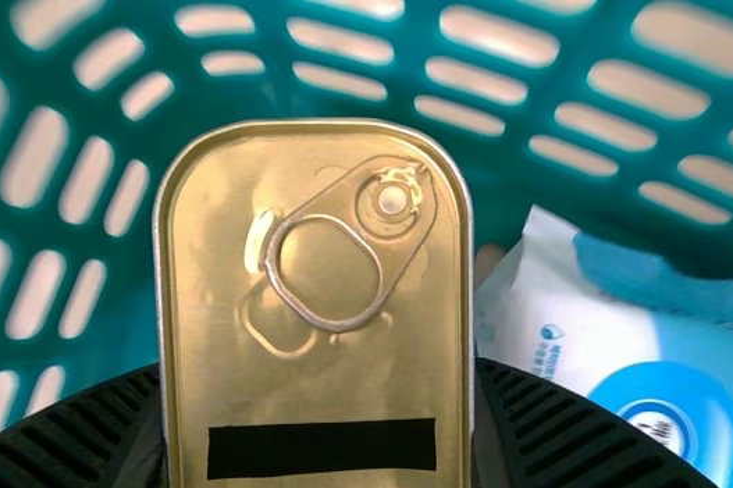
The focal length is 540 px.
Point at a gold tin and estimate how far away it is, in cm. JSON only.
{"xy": [315, 237], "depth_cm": 10.1}
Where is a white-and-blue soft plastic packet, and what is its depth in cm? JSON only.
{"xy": [694, 360], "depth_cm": 12.9}
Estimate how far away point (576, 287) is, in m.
0.13
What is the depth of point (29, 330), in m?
0.13
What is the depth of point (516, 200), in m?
0.17
